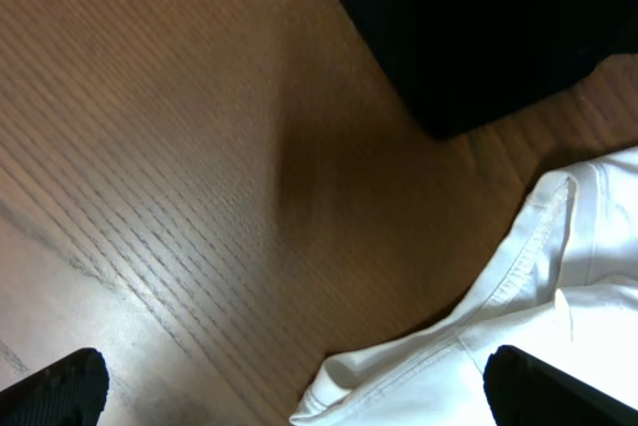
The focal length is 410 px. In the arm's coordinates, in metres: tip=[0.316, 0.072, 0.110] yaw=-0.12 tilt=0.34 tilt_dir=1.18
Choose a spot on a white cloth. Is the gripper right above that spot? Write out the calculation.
White cloth: at (578, 297)
Spot straight below the gripper: (274, 260)
Gap right in the image ~ 0.162 m
Gap up in the image ~ -0.019 m
Image right, in the arm's axes = (cos(yaw), sin(yaw)) = (cos(-0.12), sin(-0.12)) = (0.993, -0.120)
Image up, in the arm's axes = (-sin(yaw), cos(yaw)) = (0.120, 0.993)
Move = gap right * image right + gap up * image up = 0.162 * (0.993, -0.120) + (-0.019) * (0.120, 0.993) = (0.159, -0.038) m
Goal = tip + move = (0.316, 0.072) + (0.159, -0.038) = (0.475, 0.034) m
Length of the move = sqrt(0.159**2 + (-0.038)**2) = 0.163 m
Lined up (within 0.02 m)? 0.163 >= 0.02, so no
